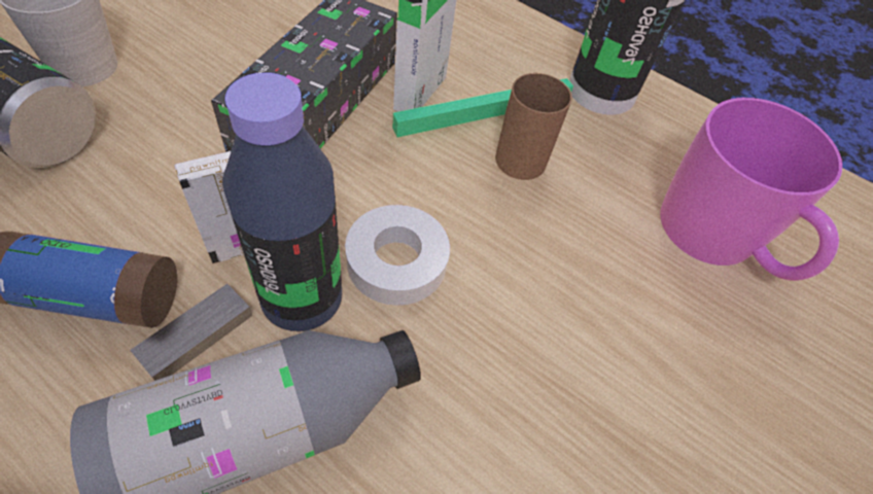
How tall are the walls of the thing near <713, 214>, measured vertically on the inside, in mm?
81 millimetres.
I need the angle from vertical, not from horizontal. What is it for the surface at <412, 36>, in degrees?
0 degrees.
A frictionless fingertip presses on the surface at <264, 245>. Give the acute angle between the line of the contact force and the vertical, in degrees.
90 degrees.
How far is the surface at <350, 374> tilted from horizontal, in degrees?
34 degrees.
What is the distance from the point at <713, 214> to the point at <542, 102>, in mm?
147 millimetres.
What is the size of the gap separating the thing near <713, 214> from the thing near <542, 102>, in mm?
86 millimetres.
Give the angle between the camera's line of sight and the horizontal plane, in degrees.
55 degrees.
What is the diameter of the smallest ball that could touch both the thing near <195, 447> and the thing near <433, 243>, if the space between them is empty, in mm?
37 millimetres.
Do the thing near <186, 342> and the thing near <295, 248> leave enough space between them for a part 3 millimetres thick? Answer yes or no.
Yes.
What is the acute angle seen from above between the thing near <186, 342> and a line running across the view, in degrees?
47 degrees.
